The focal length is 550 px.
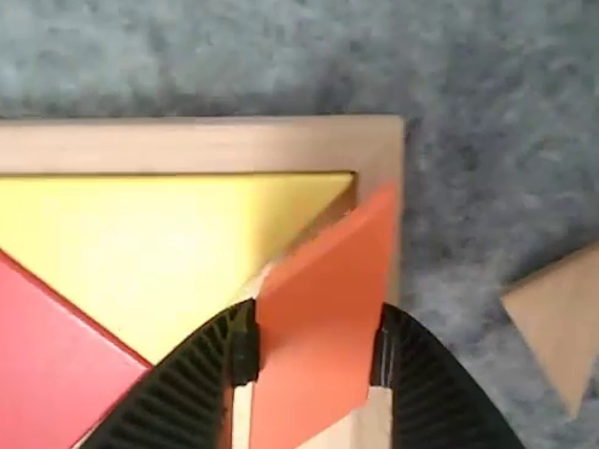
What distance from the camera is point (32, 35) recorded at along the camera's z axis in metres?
0.130

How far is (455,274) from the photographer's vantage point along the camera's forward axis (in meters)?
0.142

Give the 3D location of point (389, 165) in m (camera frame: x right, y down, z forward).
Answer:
(0.021, -0.013, 0.125)

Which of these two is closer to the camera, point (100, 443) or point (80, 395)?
point (100, 443)

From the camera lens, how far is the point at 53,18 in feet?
0.420

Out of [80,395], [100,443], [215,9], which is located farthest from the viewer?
[80,395]

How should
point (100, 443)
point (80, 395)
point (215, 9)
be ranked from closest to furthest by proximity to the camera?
point (100, 443)
point (215, 9)
point (80, 395)

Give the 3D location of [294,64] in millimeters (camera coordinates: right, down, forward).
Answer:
(-1, -37, 127)

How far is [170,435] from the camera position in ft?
0.288

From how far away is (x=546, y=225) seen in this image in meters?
0.135

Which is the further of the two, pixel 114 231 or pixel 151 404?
pixel 114 231

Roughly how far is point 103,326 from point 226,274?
1.46 inches

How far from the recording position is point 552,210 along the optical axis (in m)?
0.134

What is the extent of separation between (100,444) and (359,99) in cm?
8.8

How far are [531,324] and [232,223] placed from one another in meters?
0.078

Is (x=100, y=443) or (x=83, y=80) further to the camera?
(x=83, y=80)

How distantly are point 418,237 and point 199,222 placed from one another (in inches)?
2.17

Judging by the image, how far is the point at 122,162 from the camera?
12.9cm

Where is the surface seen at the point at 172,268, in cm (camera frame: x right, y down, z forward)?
(-3.2, 1.1, 13.9)

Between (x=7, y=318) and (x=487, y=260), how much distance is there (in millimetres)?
125

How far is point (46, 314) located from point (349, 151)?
89 millimetres

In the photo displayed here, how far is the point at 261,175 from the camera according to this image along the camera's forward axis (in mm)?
128

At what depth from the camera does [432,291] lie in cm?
14.4
